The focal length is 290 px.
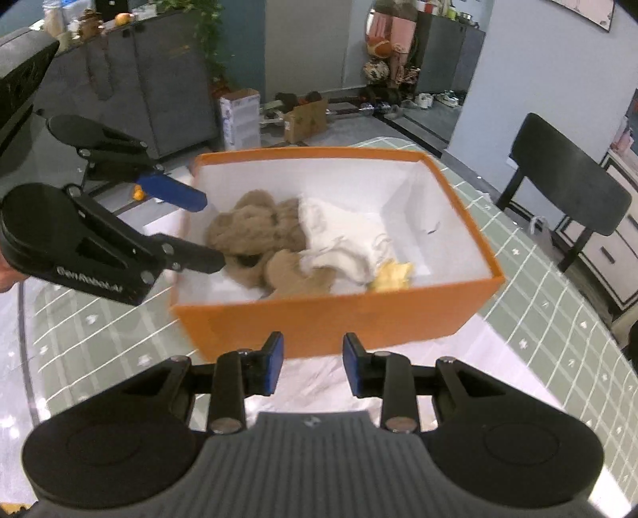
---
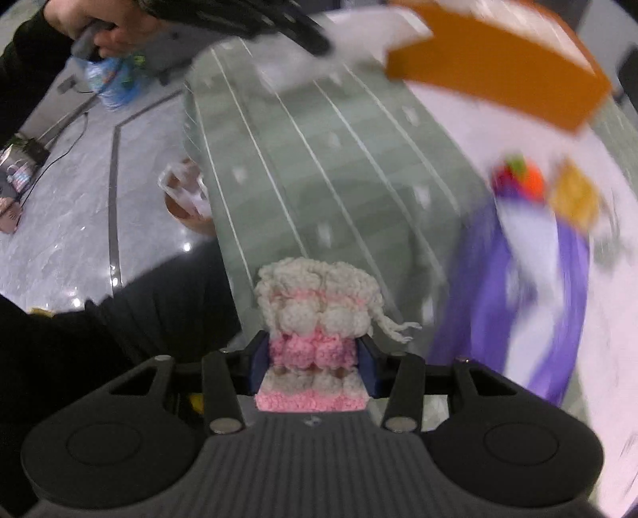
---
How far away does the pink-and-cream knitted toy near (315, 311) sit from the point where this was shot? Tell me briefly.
131 mm from the camera.
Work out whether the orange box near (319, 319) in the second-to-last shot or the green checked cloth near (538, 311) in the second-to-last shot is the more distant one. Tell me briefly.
The green checked cloth is more distant.
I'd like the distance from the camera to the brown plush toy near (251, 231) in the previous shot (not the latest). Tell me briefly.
I'd estimate 334 mm.
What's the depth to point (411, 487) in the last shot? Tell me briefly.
Its depth is about 36 mm.
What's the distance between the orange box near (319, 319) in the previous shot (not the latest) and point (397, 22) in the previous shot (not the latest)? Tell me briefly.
I get 2795 mm.
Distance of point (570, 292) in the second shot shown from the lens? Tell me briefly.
It's roughly 143 mm from the lens.
